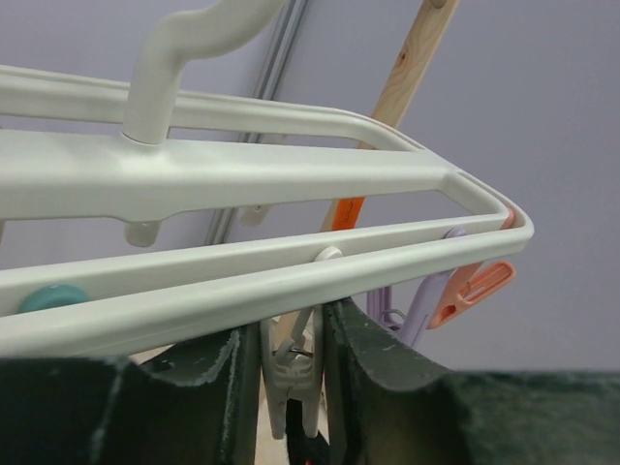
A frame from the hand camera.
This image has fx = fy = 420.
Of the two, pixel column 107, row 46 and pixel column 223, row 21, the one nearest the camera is pixel column 223, row 21.
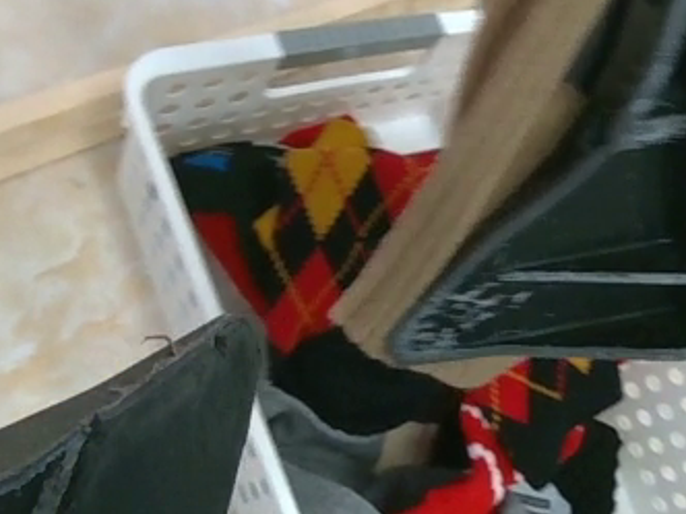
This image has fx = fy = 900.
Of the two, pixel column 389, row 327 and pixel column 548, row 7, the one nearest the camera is pixel column 548, row 7.
